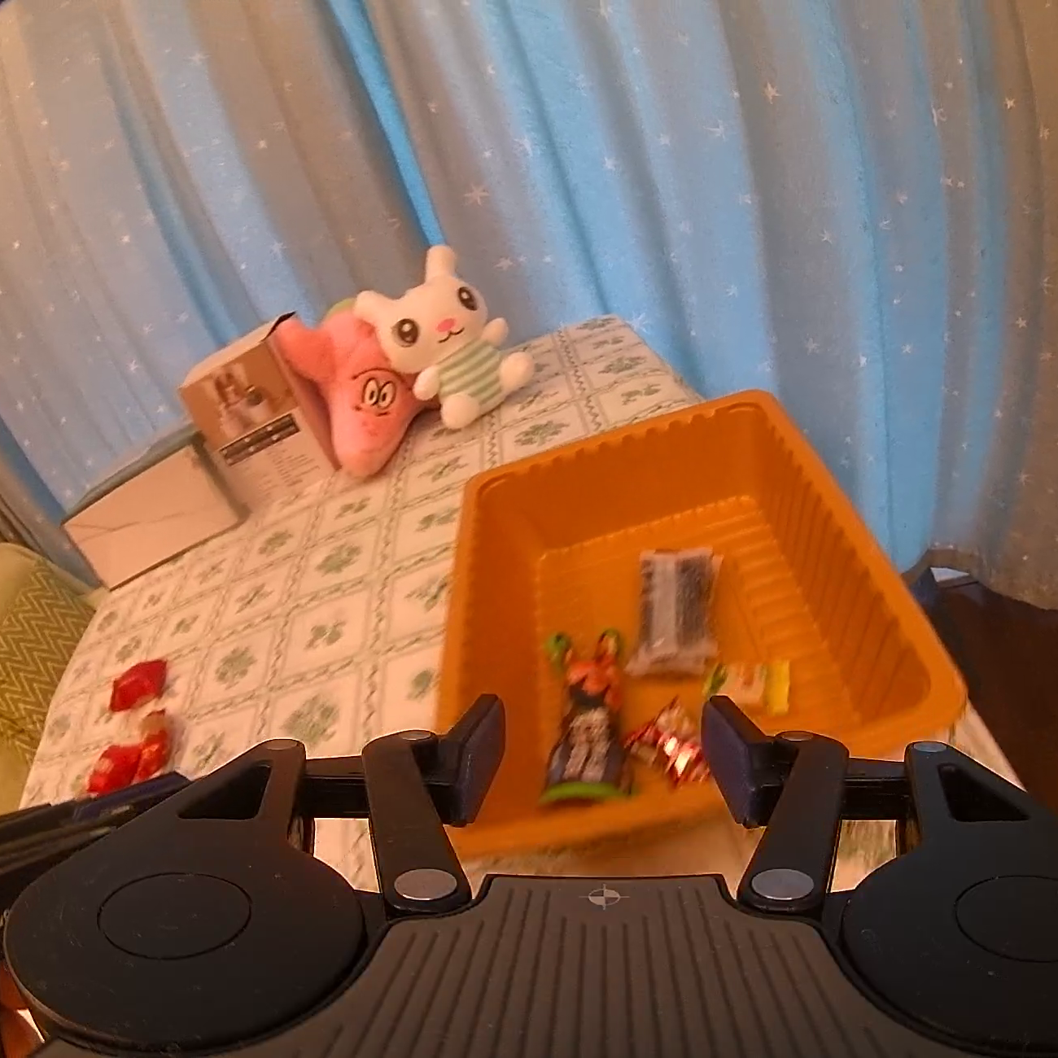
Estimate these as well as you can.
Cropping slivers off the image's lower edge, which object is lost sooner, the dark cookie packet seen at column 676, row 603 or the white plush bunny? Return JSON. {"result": "the dark cookie packet"}
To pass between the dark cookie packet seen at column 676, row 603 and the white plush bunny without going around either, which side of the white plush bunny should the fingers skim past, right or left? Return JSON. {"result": "right"}
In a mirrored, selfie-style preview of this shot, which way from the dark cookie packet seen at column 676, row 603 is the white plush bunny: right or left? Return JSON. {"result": "right"}
